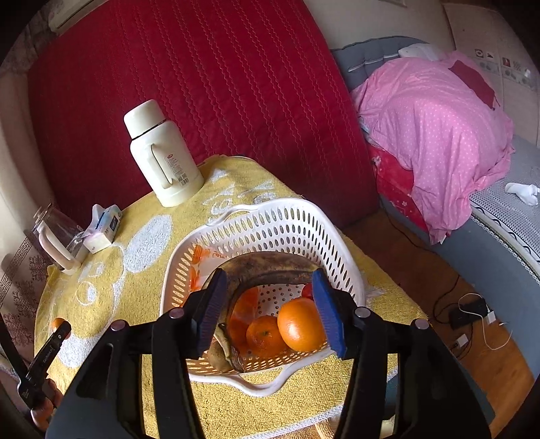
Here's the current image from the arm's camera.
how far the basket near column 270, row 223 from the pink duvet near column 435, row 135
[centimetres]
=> 85.9
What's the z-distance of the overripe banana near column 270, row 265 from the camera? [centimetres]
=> 17.6
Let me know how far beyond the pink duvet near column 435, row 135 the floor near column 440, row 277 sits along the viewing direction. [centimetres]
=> 12.4
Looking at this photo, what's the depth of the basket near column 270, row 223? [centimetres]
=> 22.9
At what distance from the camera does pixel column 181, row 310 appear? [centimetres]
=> 7.8
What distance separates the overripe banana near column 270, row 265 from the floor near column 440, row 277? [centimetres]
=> 101.5
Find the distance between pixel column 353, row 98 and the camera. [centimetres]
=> 105.2
